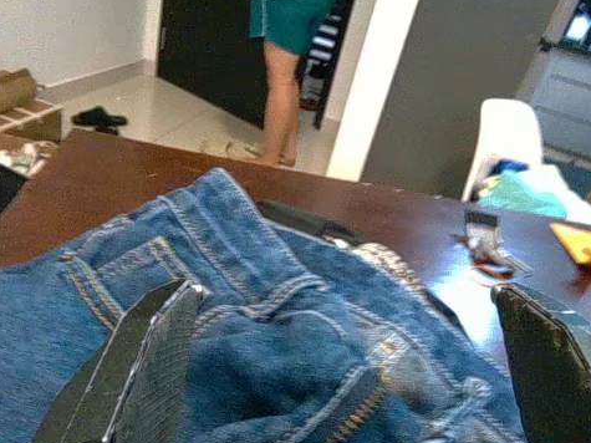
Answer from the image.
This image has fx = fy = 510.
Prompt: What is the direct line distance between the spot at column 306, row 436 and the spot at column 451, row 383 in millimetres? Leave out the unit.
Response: 70

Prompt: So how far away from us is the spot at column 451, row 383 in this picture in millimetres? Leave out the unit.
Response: 194

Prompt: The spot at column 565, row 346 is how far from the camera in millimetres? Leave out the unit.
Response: 83

